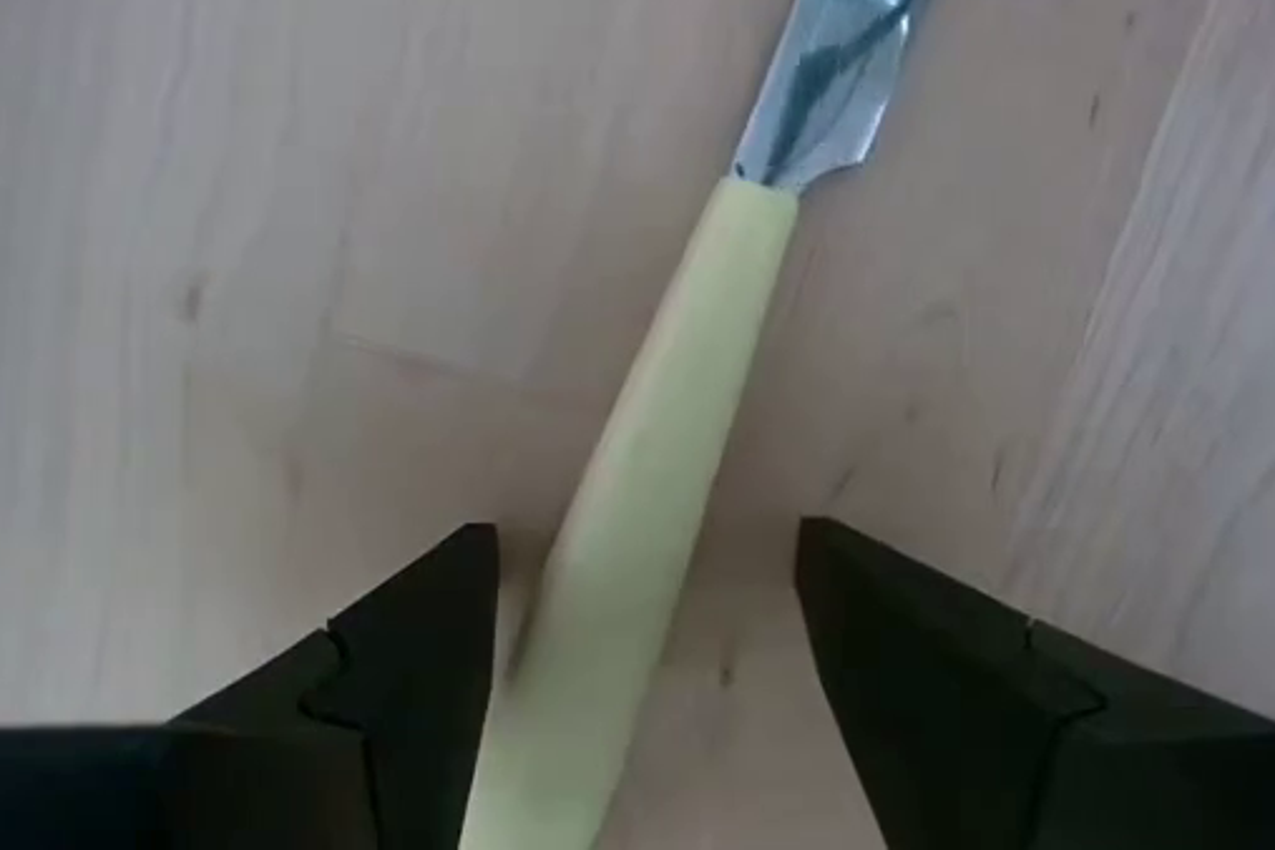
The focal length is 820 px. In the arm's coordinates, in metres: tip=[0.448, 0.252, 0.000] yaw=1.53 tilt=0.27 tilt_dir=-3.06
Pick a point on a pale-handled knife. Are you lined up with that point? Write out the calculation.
Pale-handled knife: pixel (640, 471)
Spot straight below the gripper: (640, 547)
Offset right in the image ≈ 0.001 m
Offset up in the image ≈ 0.011 m
Image right, in the arm's axes = (cos(yaw), sin(yaw)) = (cos(1.53), sin(1.53)) = (0.041, 0.999)
Image up, in the arm's axes = (-sin(yaw), cos(yaw)) = (-0.999, 0.041)
Move = offset right × image right + offset up × image up = 0.001 × (0.041, 0.999) + 0.011 × (-0.999, 0.041) = (-0.011, 0.001) m
New position = tip + move = (0.448, 0.252) + (-0.011, 0.001) = (0.437, 0.253) m
Distance to move = √((-0.011)² + 0.001²) = 0.011 m
Lined up (within 0.02 m)? 0.011 < 0.02, so yes
